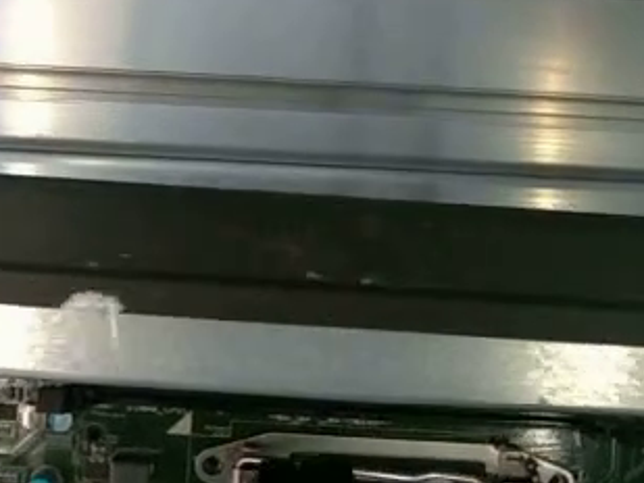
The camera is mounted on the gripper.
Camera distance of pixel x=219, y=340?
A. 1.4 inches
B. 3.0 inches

B. 3.0 inches

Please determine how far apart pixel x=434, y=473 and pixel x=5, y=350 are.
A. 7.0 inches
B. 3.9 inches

A. 7.0 inches

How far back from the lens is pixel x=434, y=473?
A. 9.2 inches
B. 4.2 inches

A. 9.2 inches

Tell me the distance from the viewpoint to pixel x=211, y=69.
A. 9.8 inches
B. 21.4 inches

A. 9.8 inches

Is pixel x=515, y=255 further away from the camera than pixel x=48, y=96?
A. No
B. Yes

A. No

